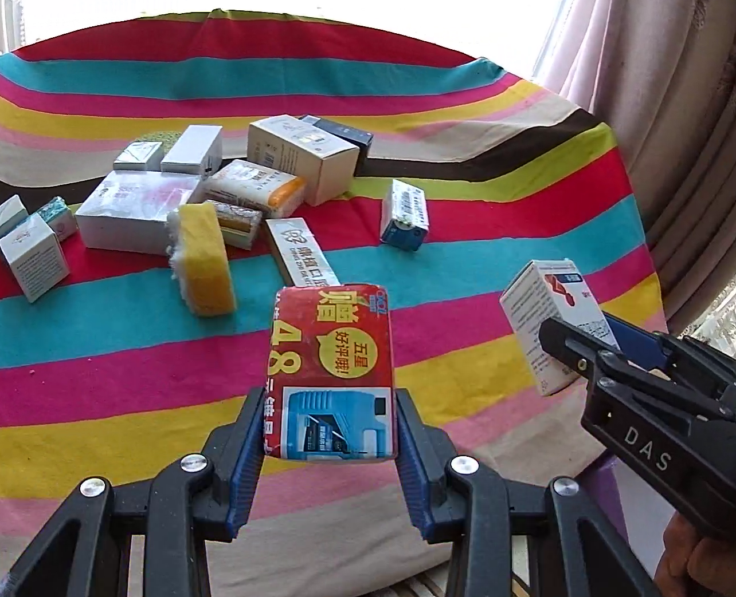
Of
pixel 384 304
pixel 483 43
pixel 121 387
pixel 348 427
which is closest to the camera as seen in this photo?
pixel 348 427

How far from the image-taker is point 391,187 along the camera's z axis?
31.9 cm

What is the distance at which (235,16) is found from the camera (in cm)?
36.1

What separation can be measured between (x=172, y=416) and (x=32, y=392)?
9.9 cm

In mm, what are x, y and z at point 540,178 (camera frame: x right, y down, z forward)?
(241, -163, 426)

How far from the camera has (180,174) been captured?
241 millimetres

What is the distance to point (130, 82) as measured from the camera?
13.14 inches

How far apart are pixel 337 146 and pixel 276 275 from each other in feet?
0.430

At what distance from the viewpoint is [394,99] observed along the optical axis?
0.508m

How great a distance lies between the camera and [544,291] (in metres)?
0.171

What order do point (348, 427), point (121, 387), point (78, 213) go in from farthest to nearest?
point (78, 213) > point (121, 387) > point (348, 427)

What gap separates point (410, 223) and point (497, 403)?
153 millimetres

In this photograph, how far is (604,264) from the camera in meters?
0.386

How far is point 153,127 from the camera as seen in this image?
34.2cm

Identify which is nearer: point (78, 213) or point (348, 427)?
point (348, 427)

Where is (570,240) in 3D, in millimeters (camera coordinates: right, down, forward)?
(265, -75, 401)

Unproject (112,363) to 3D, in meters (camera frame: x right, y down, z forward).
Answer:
(-0.150, 0.039, 0.167)

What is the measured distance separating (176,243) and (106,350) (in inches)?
3.21

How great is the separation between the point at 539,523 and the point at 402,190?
0.293 m

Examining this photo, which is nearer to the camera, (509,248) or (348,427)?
(348,427)

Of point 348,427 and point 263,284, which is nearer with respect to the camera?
point 348,427

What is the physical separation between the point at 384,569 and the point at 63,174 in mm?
440

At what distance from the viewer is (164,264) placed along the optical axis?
223mm
